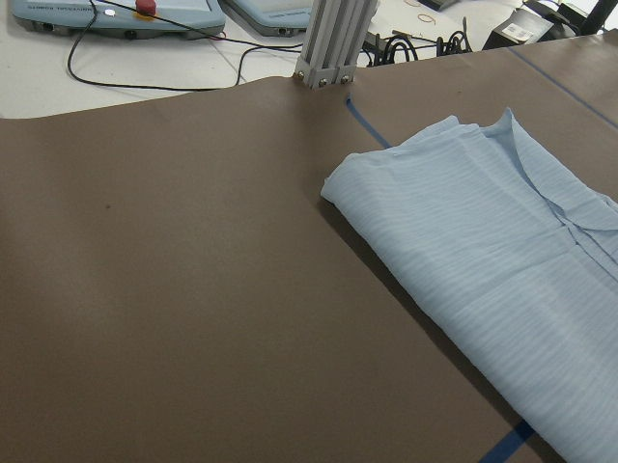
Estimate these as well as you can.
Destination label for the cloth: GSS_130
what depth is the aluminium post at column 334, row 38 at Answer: 18.3 in
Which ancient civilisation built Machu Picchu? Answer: Machu Picchu was built by the Inca.
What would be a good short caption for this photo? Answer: Blue cloth on a brown work surface
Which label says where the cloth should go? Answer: The cloth should go to GSS_130.
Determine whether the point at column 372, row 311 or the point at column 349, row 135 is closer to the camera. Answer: the point at column 372, row 311
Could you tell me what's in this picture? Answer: A light blue cloth lies on a brown surface marked with blue lines, with a metal post, black cables and some electronic equipment on a white surface behind it.
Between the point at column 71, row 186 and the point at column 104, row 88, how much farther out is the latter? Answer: 10.0 in
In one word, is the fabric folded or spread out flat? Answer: Folded
